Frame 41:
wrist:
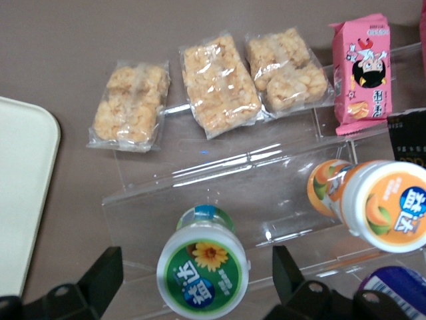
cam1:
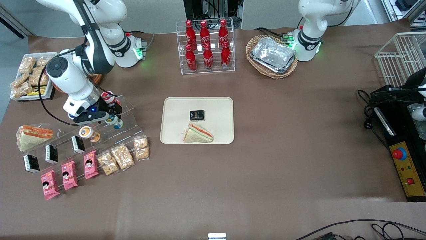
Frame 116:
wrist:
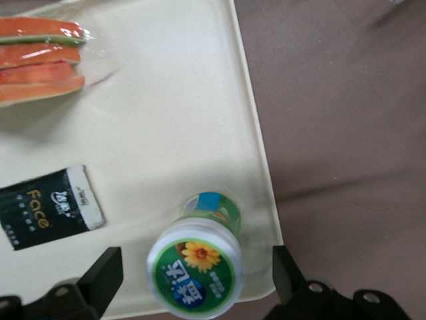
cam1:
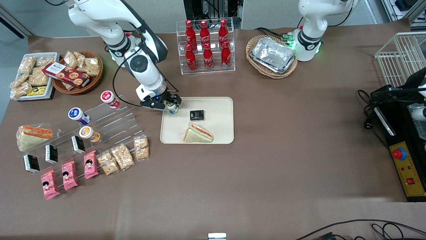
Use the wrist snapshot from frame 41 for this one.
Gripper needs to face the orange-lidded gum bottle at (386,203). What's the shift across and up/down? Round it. Right by 4 inches, up by 1 inch
